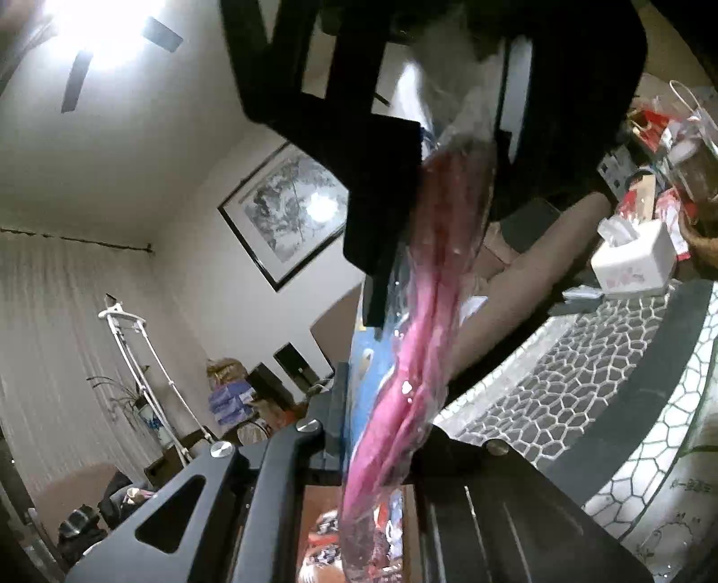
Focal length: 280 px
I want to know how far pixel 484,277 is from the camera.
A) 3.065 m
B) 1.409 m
B

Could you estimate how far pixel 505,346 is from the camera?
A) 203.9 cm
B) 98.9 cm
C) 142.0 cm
B

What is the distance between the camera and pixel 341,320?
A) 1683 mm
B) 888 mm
A

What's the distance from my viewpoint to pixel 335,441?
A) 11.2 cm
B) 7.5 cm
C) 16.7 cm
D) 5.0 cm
B

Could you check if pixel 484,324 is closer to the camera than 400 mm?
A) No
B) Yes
A

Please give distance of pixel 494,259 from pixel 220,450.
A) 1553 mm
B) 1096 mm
A

